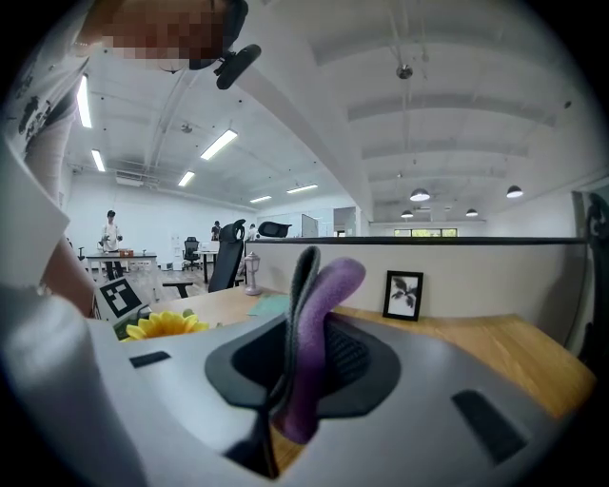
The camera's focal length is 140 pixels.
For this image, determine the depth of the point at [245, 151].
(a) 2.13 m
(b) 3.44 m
b
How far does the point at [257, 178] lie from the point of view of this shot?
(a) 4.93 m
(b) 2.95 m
a
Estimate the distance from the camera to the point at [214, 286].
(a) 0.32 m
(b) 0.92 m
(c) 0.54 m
b
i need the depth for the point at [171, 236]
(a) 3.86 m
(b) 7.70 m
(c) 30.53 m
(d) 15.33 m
a
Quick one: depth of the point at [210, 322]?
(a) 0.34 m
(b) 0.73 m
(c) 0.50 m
a
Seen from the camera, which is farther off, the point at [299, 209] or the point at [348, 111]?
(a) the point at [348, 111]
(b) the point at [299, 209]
b
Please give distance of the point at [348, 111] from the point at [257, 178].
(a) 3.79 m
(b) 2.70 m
a
